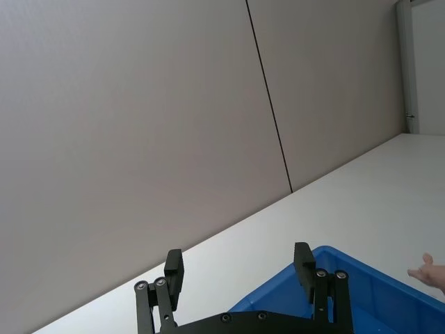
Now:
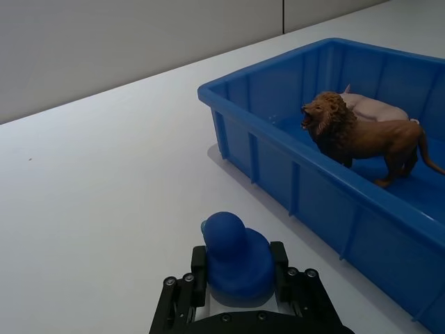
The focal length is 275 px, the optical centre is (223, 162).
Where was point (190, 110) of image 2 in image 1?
[211, 307]
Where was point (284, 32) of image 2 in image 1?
[292, 190]
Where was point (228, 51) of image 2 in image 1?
[244, 216]
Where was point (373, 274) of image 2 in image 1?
out of view
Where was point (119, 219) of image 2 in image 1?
out of view
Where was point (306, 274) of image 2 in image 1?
on the gripper
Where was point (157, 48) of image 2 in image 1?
[182, 230]
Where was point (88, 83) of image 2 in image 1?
[125, 271]
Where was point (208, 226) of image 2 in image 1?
out of view
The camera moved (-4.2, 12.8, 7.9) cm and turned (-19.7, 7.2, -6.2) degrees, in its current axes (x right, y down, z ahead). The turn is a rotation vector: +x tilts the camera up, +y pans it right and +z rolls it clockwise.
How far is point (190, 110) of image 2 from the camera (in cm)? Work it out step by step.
Same point in image 1: (211, 307)
Lens distortion: small
Corrected for the turn = (211, 307) rotated by (19.7, -7.2, 6.2) degrees = (169, 199)
Shift in y = 199 − 110 = 89 px
Pixels from centre = 199 − 162 = 37 px
Depth = (focal length × move down − pixels from centre × move ahead) ÷ shift = (275 × 12.8 − 37 × 7.9) ÷ 89 = (3520 − 292.3) ÷ 89 = 3227.7 ÷ 89 = 36.3 cm
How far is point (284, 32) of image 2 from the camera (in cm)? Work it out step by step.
Same point in image 1: (292, 190)
Lens distortion: small
Corrected for the turn = (292, 190) rotated by (19.7, -7.2, 6.2) degrees = (259, 100)
Shift in y = 100 − 32 = 68 px
Pixels from centre = 100 − 162 = -62 px
Depth = (focal length × move down − pixels from centre × move ahead) ÷ shift = (275 × 12.8 − (-62) × 7.9) ÷ 68 = (3520 − (-489.8)) ÷ 68 = 4009.8 ÷ 68 = 59.0 cm
